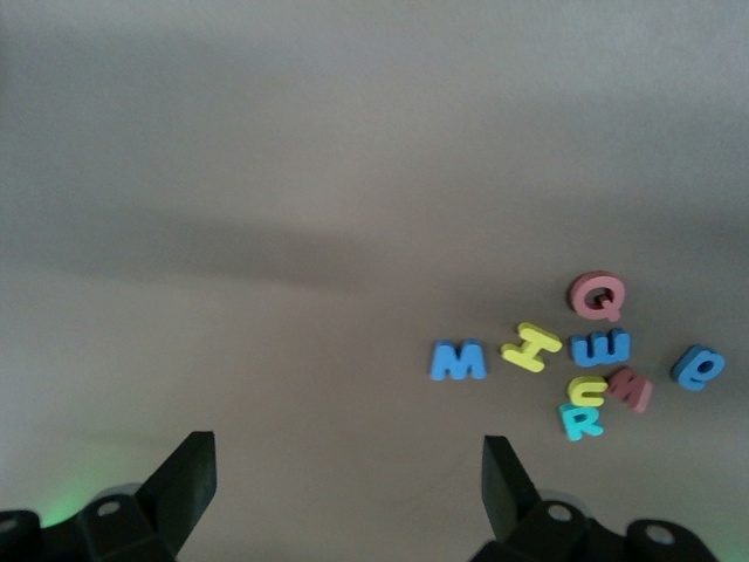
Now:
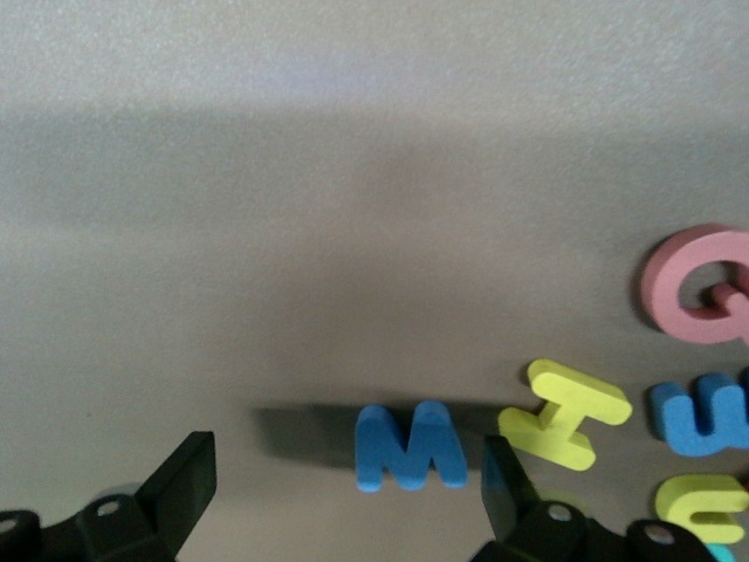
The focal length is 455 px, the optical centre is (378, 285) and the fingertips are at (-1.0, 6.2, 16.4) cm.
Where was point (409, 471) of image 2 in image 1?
[458, 371]
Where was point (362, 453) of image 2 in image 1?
[438, 362]
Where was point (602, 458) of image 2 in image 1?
[547, 367]
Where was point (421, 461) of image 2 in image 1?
[465, 366]
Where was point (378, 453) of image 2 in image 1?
[444, 363]
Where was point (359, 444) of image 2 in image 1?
[437, 358]
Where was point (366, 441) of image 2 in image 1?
[439, 357]
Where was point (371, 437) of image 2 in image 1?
[442, 355]
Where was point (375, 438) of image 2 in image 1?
[444, 356]
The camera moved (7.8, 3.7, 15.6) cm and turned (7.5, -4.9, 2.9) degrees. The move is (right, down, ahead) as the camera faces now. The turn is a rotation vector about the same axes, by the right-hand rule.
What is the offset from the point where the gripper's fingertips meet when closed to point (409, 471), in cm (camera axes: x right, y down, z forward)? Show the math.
Same point in image 1: (458, 371)
Lens distortion: small
Corrected for the turn = (458, 371) rotated by (-7.5, 4.9, -2.9) degrees = (508, 432)
Parallax in x = 508 - 409 = 99 px
Pixels from centre = 508 - 378 = 130 px
Depth = (focal length * move right - pixels from centre * move ahead) / parallax = (455 * 7.8 - 130 * 15.6) / 99 = (3549 - 2028) / 99 = 1521 / 99 = 15.4 cm
Right of the camera = (x - centre x) * depth / focal length = (409 - 378) * 15.4 / 455 = 1.0 cm
Down from the camera = (y - centre y) * depth / focal length = (471 - 285) * 15.4 / 455 = 6.3 cm
Offset = (right, down, depth) - fingertips = (1.0, 6.3, 15.4) - (-1.0, 6.2, 16.4) = (2.0, 0.1, -1.0) cm
Would closing now pinch that exact spot? maybe
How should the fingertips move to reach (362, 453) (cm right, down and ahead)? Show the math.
Same point in image 1: (438, 362)
Lens distortion: small
Corrected for the turn = (438, 362) rotated by (-7.5, 4.9, -2.9) degrees = (486, 422)
Parallax in x = 486 - 362 = 124 px
Pixels from centre = 486 - 378 = 108 px
Depth = (focal length * move right - pixels from centre * move ahead) / parallax = (455 * 7.8 - 108 * 15.6) / 124 = (3549 - 1684.8) / 124 = 1864.2 / 124 = 15.0 cm
Right of the camera = (x - centre x) * depth / focal length = (362 - 378) * 15.0 / 455 = -0.5 cm
Down from the camera = (y - centre y) * depth / focal length = (453 - 285) * 15.0 / 455 = 5.5 cm
Offset = (right, down, depth) - fingertips = (-0.5, 5.5, 15.0) - (-1.0, 6.2, 16.4) = (0.5, -0.7, -1.4) cm
Would closing now pinch that exact spot? yes
